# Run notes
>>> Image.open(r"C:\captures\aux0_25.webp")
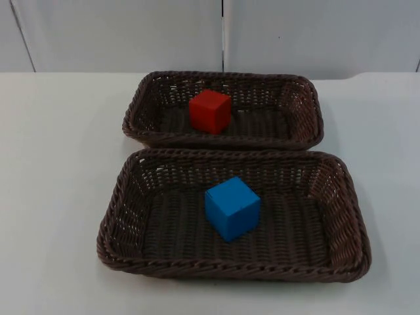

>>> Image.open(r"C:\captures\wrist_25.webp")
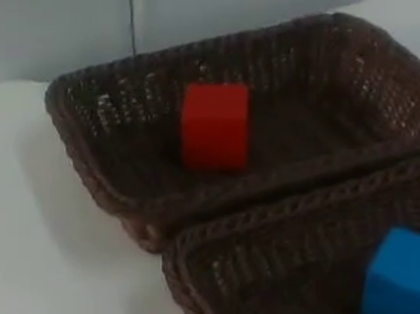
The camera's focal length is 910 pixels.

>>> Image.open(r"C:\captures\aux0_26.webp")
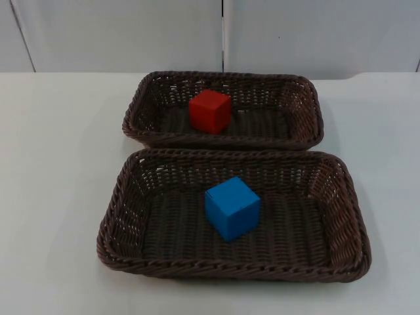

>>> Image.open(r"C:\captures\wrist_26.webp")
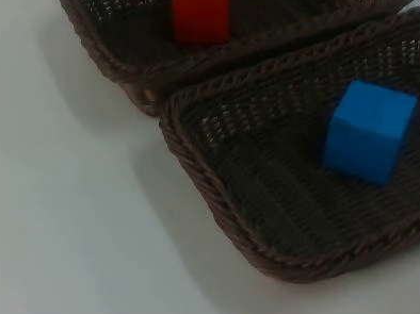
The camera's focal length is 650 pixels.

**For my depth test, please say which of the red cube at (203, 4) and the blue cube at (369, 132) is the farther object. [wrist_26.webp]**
the red cube

